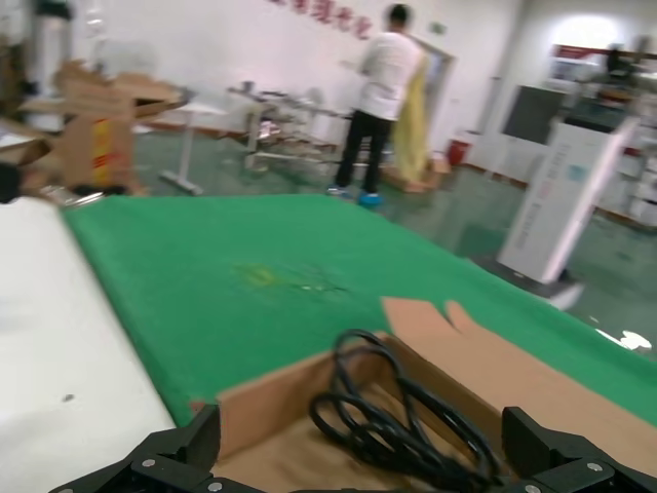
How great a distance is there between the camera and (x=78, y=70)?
1.257 meters

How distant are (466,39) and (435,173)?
252.9 cm

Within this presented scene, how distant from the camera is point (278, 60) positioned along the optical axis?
4.433 m

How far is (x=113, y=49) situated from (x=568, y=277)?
3.911 metres

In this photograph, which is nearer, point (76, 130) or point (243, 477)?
point (243, 477)

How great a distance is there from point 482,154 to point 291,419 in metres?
7.068

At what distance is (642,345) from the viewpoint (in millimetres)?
2392

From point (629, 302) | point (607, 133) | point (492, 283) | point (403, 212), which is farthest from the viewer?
point (403, 212)

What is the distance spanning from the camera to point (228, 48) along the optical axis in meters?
4.013

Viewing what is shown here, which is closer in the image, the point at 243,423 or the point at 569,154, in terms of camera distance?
the point at 243,423

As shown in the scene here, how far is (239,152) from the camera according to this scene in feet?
15.035

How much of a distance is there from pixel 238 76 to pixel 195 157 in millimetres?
991

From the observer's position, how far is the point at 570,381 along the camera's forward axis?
457 mm

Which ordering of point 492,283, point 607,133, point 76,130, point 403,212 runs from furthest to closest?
point 403,212, point 607,133, point 76,130, point 492,283

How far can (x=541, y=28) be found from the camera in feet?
19.371

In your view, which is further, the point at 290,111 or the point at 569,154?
the point at 290,111

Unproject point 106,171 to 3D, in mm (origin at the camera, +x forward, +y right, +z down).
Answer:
(1452, -816, -284)

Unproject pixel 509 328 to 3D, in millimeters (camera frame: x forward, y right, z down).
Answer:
(554, 248, 109)

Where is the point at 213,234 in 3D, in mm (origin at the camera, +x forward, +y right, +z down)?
(605, -177, -22)

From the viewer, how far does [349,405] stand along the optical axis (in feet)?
1.111

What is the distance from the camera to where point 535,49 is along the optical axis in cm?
598.2

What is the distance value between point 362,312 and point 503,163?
6.405m

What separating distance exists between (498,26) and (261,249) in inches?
278.44
